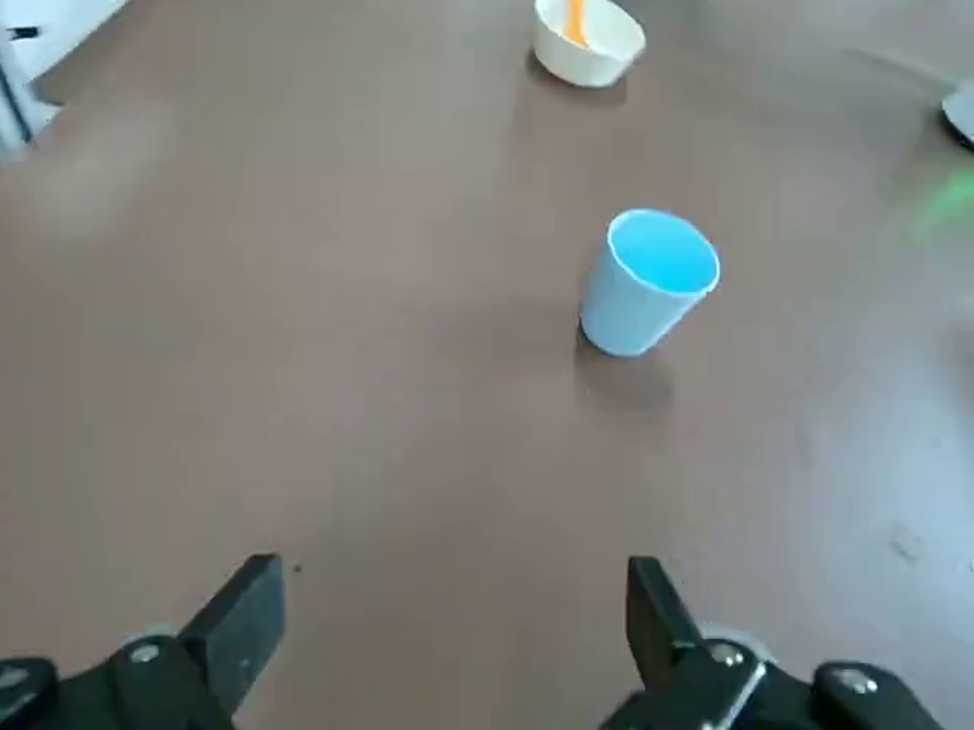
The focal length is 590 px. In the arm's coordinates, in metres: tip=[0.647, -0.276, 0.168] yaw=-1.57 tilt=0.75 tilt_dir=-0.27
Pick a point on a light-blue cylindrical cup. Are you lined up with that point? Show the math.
Light-blue cylindrical cup: at (658, 266)
Going straight down, the gripper lands at: (394, 658)
Gap right in the picture ≈ 0.156 m
Gap up in the picture ≈ 0.252 m
Picture right, in the arm's axes = (cos(yaw), sin(yaw)) = (cos(-1.57), sin(-1.57)) = (0.001, -1.000)
Picture up, in the arm's axes = (-sin(yaw), cos(yaw)) = (1.000, 0.001)
Move = gap right × picture right + gap up × picture up = 0.156 × (0.001, -1.000) + 0.252 × (1.000, 0.001) = (0.252, -0.156) m
New position = tip + move = (0.647, -0.276) + (0.252, -0.156) = (0.899, -0.432) m
Distance to move = √(0.252² + (-0.156)²) = 0.296 m
Lined up (within 0.02 m)? 0.296 ≥ 0.02, so no
